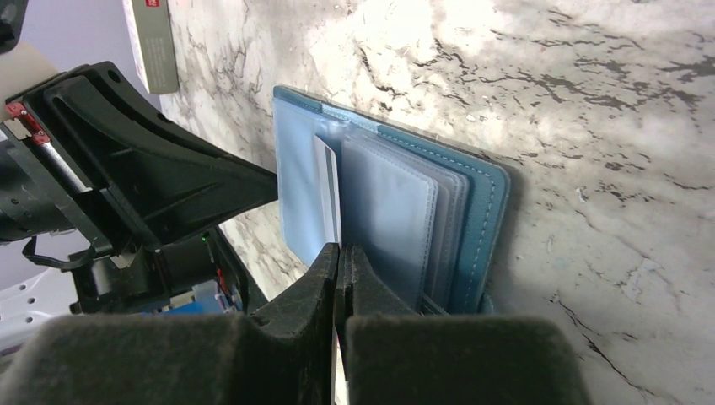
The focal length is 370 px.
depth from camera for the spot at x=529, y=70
approximately 9.2 cm
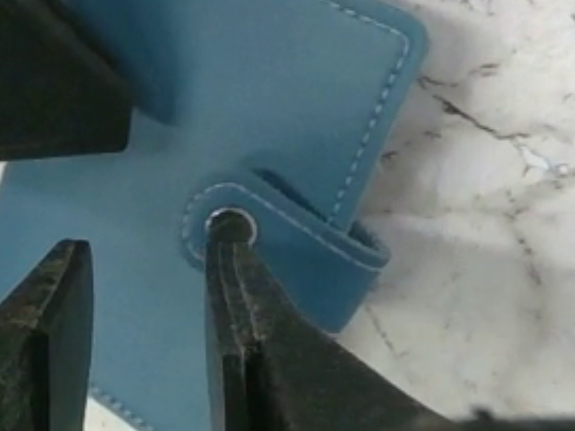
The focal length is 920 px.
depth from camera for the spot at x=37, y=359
approximately 9.6 cm
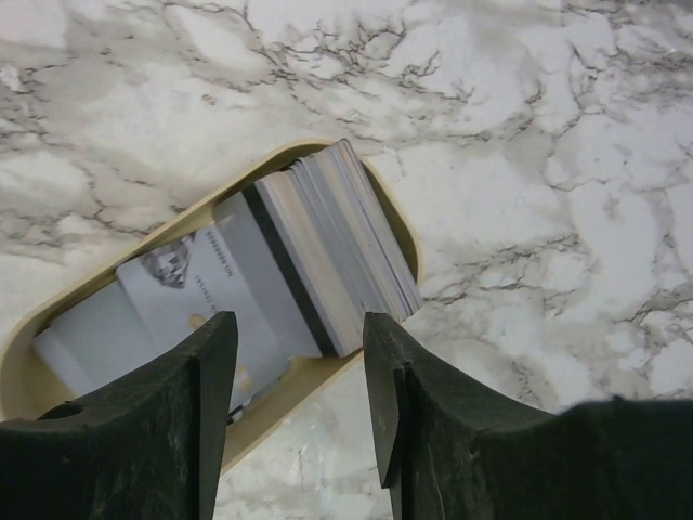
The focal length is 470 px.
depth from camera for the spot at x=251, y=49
approximately 24.6 cm
